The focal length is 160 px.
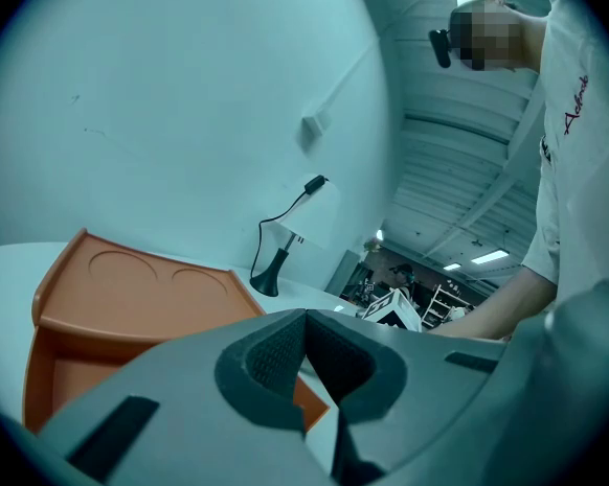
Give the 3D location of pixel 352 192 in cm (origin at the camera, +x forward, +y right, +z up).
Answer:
(94.5, 30.2, 31.6)

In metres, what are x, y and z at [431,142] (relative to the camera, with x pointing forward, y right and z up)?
(1.170, 1.305, 1.001)

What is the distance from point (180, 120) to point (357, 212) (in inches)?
45.57

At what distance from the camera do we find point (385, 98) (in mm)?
777

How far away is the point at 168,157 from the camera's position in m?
0.238

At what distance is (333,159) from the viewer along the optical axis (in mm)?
653

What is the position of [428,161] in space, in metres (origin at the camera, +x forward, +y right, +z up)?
(1.656, 1.688, 1.078)

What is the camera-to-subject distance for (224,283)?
24.3 cm

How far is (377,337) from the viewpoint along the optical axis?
67mm

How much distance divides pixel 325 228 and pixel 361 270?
4.472ft

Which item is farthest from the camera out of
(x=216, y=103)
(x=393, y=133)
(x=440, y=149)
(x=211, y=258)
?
(x=440, y=149)

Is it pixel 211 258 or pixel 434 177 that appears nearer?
pixel 211 258

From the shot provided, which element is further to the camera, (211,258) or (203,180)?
(211,258)

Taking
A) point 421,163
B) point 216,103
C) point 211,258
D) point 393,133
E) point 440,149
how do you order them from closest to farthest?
point 216,103, point 211,258, point 393,133, point 440,149, point 421,163

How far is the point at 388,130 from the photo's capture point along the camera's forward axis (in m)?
1.017

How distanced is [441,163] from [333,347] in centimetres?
256.1

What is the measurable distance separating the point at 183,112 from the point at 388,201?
2208 millimetres

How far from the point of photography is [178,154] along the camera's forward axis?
0.817 ft

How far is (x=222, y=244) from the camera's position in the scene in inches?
17.11

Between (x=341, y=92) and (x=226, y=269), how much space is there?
2.653 feet

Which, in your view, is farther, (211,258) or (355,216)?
(355,216)

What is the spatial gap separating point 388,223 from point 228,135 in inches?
190.28

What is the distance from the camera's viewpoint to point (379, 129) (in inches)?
34.71
